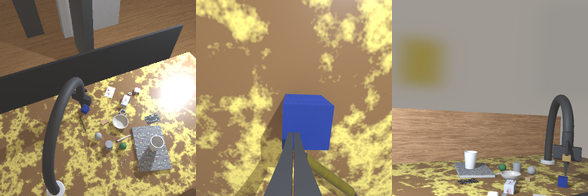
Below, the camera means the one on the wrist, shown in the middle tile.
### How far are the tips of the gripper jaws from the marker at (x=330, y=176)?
9.4 cm

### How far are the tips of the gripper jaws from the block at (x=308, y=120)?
2.0 cm

